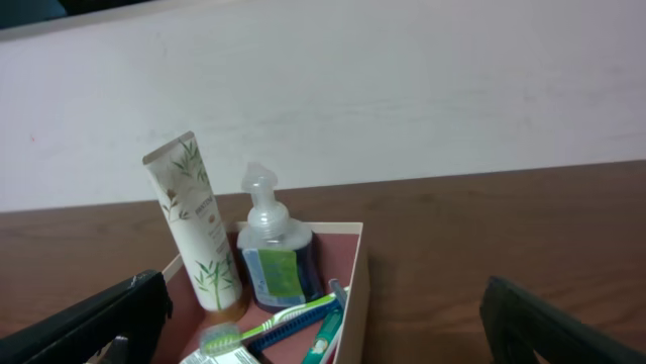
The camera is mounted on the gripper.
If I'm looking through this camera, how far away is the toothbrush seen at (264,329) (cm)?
31.3 centimeters.
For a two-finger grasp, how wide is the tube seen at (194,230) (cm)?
4.9 centimeters.
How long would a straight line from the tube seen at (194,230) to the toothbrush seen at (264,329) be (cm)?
11.6 centimeters.
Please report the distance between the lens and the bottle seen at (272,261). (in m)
0.328 meters.
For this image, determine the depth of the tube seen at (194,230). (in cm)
31.0 centimeters.
